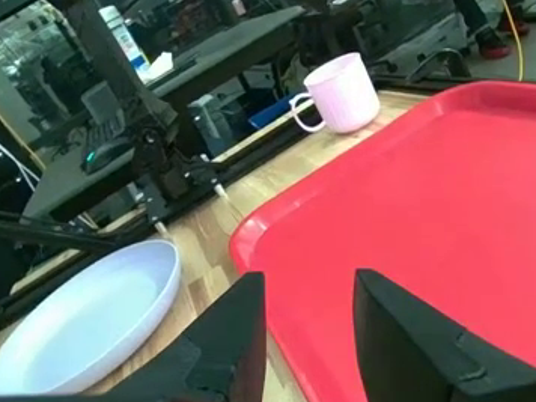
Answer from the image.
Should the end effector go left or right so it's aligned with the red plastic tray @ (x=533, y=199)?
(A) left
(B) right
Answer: B
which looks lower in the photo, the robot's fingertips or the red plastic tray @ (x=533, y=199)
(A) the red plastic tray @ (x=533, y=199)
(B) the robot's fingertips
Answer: B
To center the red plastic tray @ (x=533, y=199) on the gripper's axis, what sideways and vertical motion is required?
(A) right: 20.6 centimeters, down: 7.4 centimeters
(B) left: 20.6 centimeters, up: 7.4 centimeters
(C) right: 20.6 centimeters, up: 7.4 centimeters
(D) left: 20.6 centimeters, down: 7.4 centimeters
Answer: A
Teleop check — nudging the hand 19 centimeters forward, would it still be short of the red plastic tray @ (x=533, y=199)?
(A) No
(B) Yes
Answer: B
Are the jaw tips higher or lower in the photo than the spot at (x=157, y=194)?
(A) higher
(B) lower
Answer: B
